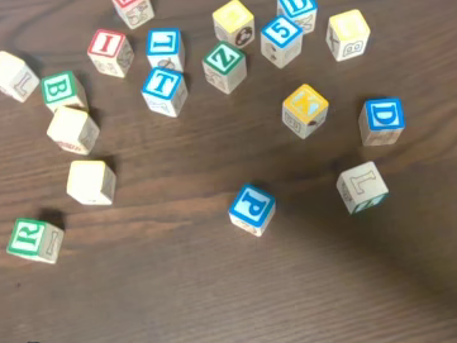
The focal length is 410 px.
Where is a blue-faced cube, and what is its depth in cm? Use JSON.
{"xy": [252, 208], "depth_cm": 33.7}
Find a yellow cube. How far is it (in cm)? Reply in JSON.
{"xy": [348, 28], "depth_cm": 38.7}
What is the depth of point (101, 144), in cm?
39.4
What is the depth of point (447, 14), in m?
0.424
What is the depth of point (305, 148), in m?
0.384
